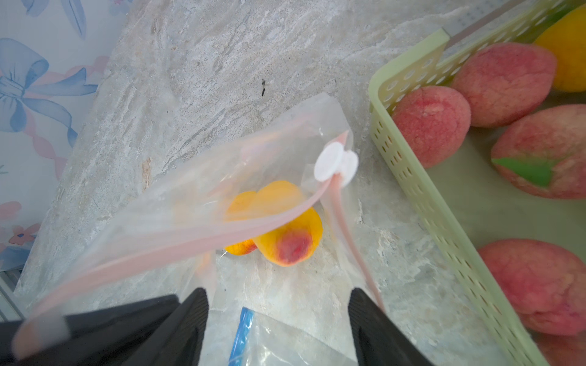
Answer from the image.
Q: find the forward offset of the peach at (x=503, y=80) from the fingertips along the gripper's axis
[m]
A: 0.115m or so.
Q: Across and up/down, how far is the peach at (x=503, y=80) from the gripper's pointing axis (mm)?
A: Go 173mm to the right and 83mm up.
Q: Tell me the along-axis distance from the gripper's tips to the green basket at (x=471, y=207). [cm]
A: About 10.5cm.
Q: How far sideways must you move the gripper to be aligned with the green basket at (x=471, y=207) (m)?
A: 0.182m to the right.
